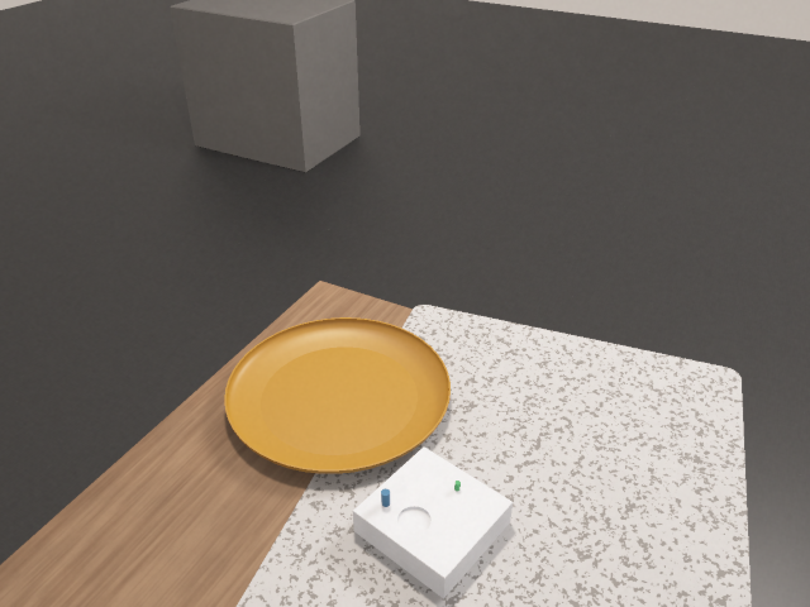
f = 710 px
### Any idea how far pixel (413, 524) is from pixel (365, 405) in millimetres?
178

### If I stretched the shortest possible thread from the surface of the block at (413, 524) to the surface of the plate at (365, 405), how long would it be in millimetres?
12

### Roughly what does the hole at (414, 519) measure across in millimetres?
29

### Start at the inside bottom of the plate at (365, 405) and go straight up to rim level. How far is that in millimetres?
17

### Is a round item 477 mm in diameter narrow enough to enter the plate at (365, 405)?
Nope

